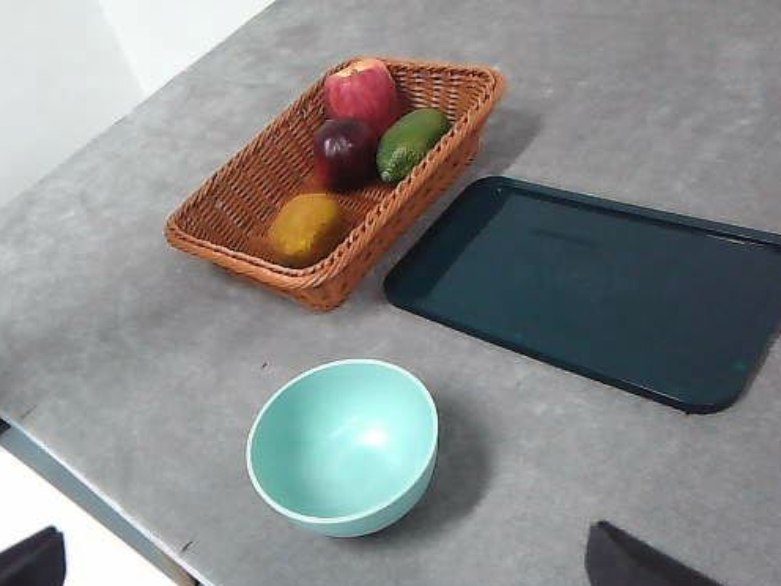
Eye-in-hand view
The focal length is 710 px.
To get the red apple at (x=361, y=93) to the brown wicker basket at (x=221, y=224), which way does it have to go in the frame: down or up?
Down.
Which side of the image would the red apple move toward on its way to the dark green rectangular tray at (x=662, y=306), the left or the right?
Right.
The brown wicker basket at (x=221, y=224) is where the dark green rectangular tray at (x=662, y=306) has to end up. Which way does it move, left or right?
Left.
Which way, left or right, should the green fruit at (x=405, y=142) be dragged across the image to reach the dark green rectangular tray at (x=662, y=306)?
Right.
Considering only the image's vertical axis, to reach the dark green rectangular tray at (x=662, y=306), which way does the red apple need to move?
Down.
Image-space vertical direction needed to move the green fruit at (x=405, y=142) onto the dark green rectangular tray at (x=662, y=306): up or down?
Down.
